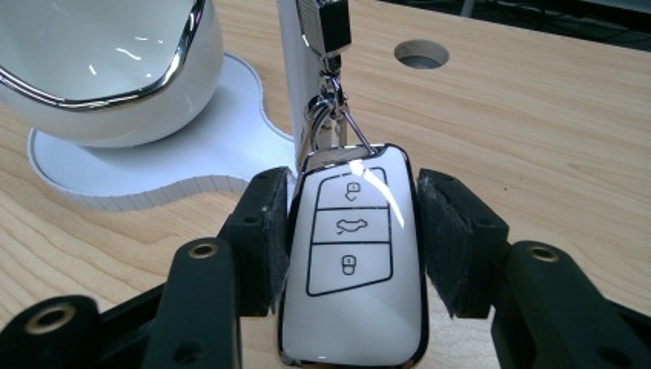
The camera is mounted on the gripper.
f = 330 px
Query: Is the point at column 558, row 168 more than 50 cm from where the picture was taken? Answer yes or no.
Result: no
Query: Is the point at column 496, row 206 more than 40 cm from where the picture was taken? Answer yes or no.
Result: no
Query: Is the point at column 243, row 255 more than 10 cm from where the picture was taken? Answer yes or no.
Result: no
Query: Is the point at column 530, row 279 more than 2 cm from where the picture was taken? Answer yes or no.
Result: yes
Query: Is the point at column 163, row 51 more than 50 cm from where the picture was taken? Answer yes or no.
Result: no
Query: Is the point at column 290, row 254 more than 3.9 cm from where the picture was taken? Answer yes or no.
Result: yes
